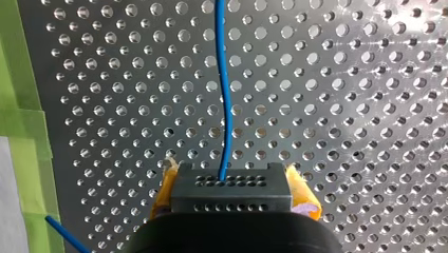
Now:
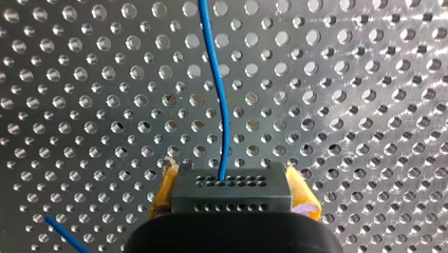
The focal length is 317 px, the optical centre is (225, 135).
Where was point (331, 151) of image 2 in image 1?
[354, 157]
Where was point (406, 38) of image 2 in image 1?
[422, 59]
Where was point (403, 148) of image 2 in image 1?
[420, 155]
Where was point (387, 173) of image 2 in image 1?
[406, 178]
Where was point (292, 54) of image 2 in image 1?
[320, 72]
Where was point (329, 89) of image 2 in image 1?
[353, 102]
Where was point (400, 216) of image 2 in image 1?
[418, 218]
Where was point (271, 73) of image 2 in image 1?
[301, 88]
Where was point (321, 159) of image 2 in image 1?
[345, 164]
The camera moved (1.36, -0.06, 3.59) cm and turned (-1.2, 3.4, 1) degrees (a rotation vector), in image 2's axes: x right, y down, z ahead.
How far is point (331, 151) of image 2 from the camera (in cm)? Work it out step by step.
Same point in image 1: (354, 157)
Lens distortion: small
With the camera's turn undone = (354, 157) rotated by (1.2, -3.4, -1) degrees = (333, 148)
Shift in y = 148 - 151 = -3 px, too small to triangulate
Estimated depth: about 23.8 cm
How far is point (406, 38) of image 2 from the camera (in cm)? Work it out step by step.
Same point in image 1: (422, 59)
Lens distortion: small
With the camera's turn undone = (422, 59) rotated by (1.2, -3.4, -1) degrees = (396, 51)
Shift in y = 51 - 38 = 13 px
Pixels from centre = 51 - 135 = -84 px
Depth = (focal length * move down - pixels from centre * move ahead) / shift = (317 * (-0.06) - (-84) * 3.59) / 13 = (-19.02 - (-301.56)) / 13 = 282.54 / 13 = 21.7 cm
